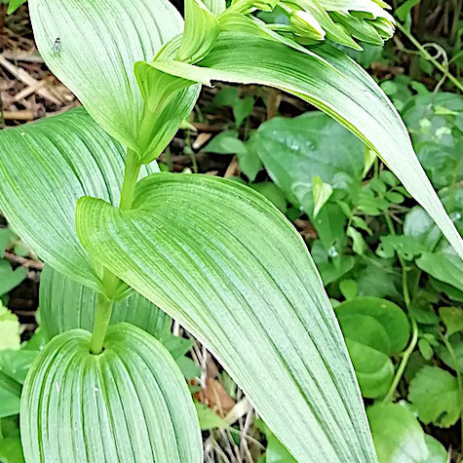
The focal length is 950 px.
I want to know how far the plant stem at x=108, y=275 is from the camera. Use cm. That's 27.4 cm.
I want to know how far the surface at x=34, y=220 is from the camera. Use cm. That's 28.6 cm.
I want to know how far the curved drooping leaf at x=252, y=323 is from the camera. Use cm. That's 21.7 cm.
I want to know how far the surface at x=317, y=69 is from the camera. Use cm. That's 22.6 cm.
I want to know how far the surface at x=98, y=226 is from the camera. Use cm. That's 24.5 cm.
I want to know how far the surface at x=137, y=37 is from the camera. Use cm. That's 27.8 cm.
